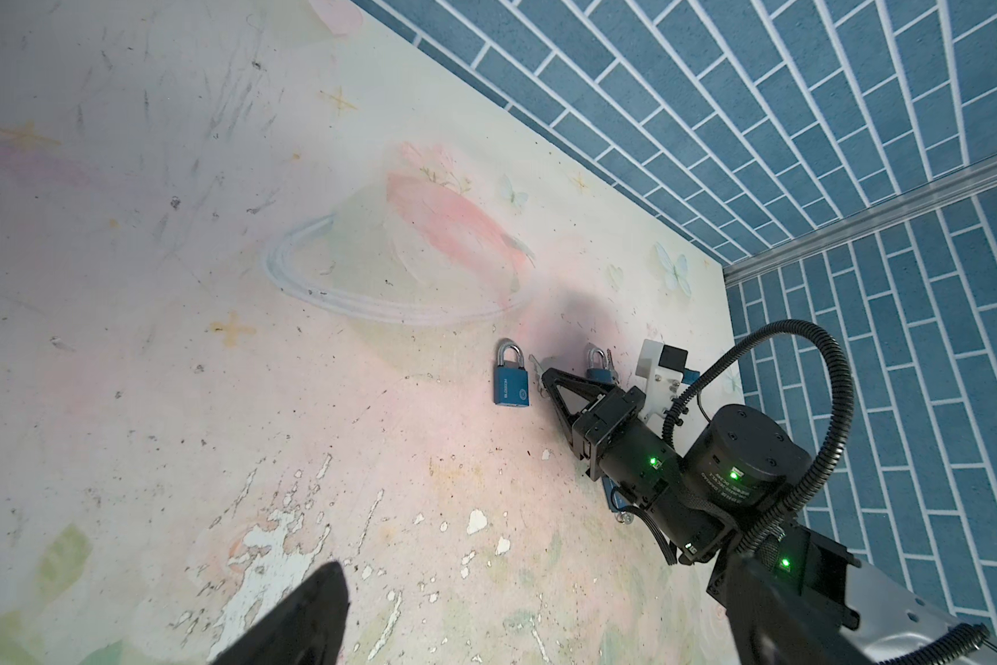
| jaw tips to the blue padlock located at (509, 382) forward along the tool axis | 0.27 meters |
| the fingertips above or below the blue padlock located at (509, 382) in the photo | below |
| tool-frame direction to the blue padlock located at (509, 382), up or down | down |
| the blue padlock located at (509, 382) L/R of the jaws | left |
